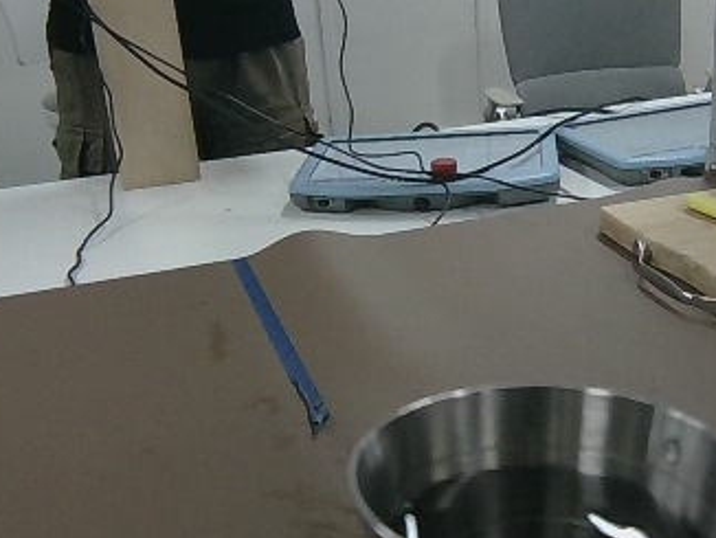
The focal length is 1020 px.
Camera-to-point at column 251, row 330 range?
58.6 centimetres
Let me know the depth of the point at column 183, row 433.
48.3 centimetres
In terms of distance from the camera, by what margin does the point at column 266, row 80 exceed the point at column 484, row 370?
111.0 centimetres
